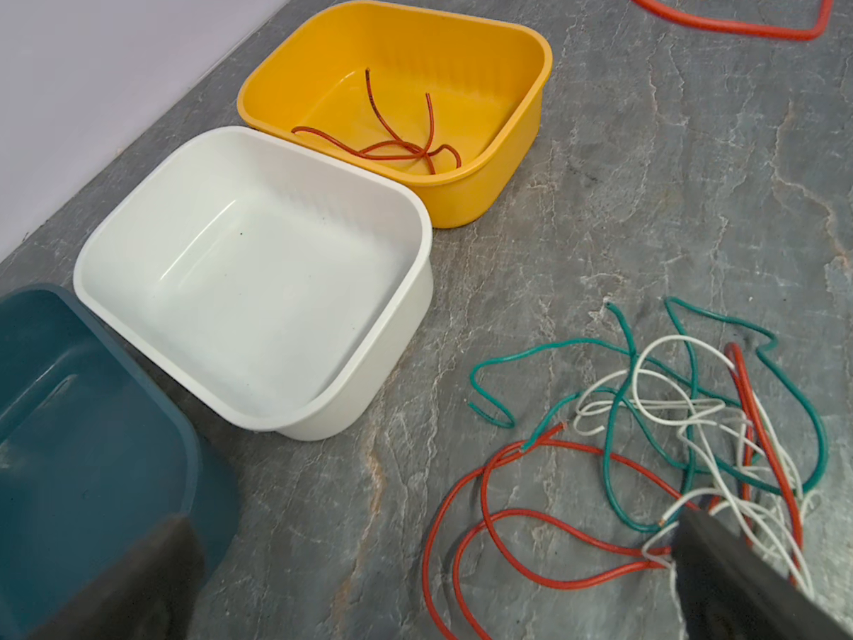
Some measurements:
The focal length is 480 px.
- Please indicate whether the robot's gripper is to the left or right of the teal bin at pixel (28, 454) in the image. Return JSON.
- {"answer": "right"}
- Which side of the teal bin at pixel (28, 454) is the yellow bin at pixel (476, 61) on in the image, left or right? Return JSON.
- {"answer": "right"}
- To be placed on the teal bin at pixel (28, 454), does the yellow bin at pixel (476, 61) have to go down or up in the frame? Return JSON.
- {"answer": "down"}
